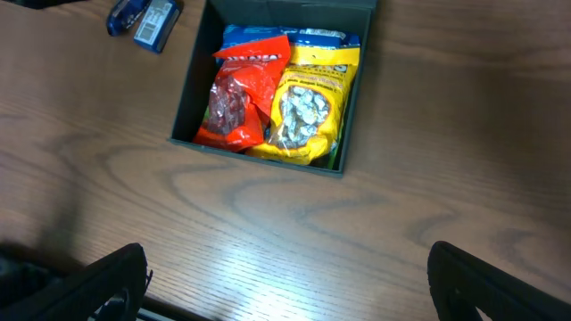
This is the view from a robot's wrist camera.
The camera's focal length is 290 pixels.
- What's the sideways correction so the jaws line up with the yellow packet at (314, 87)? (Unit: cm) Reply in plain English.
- The left-right offset of the yellow packet at (314, 87) with respect to the end effector is 3.3 cm right.
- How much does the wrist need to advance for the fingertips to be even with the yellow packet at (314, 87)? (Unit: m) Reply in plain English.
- Along where the gripper points, the separation between its tips and the yellow packet at (314, 87) is 0.253 m.
